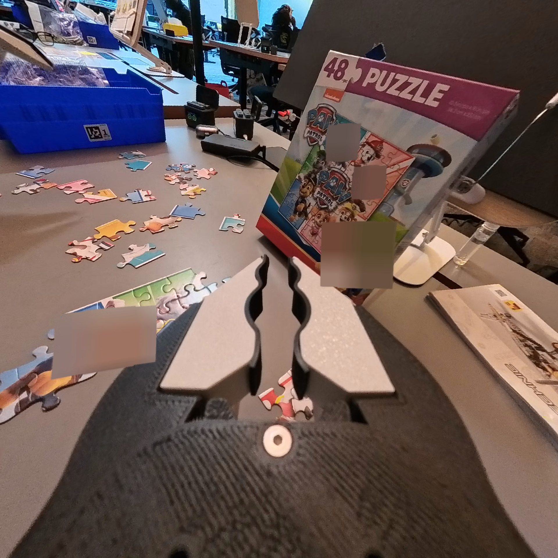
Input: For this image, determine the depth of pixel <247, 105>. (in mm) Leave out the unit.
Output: 3153
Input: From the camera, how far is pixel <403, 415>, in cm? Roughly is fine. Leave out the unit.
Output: 6
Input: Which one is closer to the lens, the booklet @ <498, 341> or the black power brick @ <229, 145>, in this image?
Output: booklet
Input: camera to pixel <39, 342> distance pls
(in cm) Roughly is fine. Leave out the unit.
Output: 21
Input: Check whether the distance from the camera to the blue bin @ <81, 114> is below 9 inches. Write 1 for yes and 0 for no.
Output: 0
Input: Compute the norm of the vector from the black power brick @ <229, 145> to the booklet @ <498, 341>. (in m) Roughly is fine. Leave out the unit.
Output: 0.59
